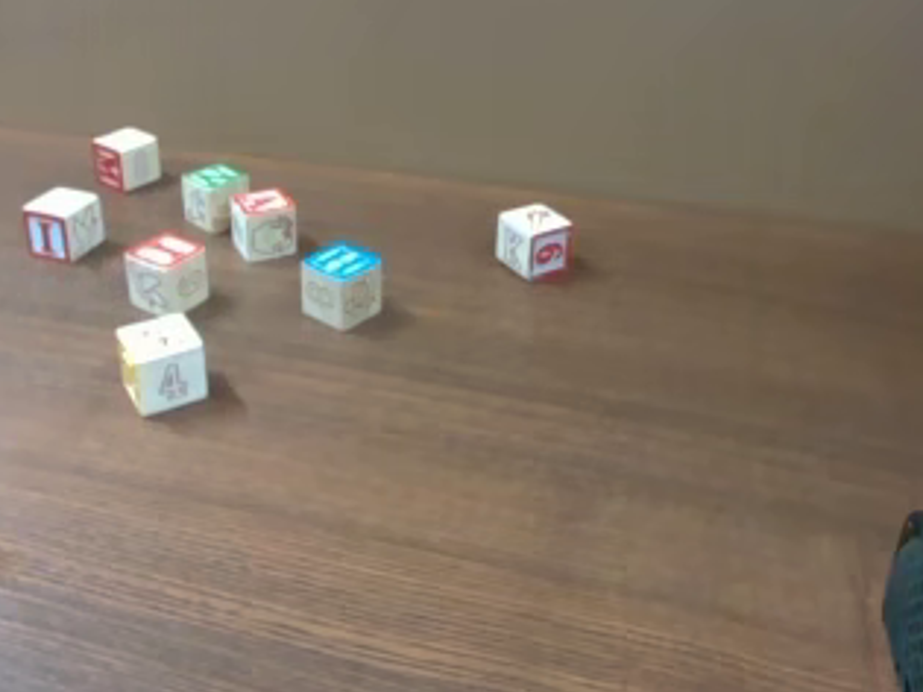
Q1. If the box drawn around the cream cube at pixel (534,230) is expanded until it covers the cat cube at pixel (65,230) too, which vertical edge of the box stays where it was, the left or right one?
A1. Right.

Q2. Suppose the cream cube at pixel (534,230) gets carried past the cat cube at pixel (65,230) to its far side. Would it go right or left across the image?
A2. Left.

